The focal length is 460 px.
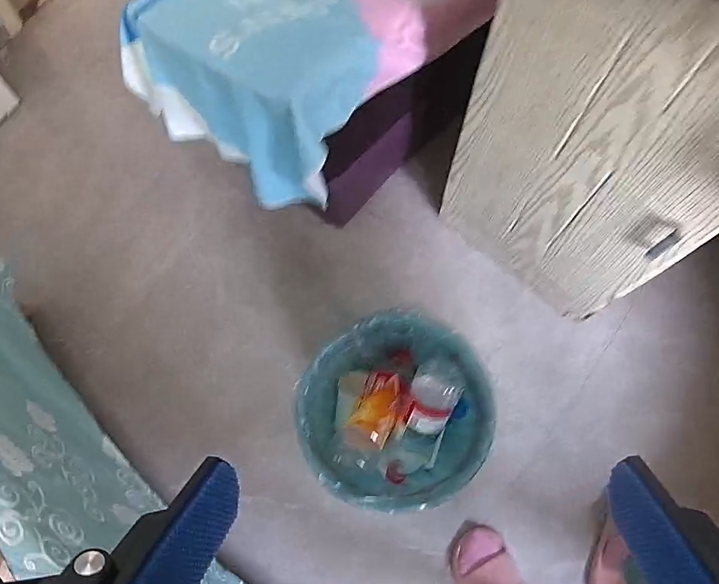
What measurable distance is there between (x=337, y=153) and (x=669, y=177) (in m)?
0.45

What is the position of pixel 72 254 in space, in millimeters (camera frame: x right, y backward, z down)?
(-662, -921, -104)

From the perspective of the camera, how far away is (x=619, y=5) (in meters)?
0.29

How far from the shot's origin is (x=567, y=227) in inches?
23.85

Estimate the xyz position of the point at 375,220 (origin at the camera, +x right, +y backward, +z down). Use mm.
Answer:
(29, -893, -138)

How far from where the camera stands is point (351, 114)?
61.6 centimetres

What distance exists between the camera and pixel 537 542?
698 millimetres

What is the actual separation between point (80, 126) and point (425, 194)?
0.95 meters

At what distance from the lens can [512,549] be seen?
0.70 metres

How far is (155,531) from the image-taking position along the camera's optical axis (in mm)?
77

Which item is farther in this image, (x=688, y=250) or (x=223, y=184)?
(x=223, y=184)

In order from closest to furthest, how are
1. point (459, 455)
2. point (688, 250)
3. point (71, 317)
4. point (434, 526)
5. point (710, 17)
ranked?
point (710, 17) → point (688, 250) → point (459, 455) → point (434, 526) → point (71, 317)

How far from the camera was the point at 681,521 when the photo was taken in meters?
0.07

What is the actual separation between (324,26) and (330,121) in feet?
0.44

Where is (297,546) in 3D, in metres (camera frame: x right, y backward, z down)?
(-0.122, -0.720, 0.438)

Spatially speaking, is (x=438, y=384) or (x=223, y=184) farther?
(x=223, y=184)

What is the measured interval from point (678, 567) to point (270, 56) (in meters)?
0.59

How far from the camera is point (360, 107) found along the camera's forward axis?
619 mm

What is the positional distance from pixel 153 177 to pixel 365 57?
0.64 meters

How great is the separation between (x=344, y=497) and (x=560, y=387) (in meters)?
0.48

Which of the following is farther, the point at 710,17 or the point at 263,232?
the point at 263,232

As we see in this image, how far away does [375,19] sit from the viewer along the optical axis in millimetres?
538

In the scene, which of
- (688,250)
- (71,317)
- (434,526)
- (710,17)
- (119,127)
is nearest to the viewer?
(710,17)
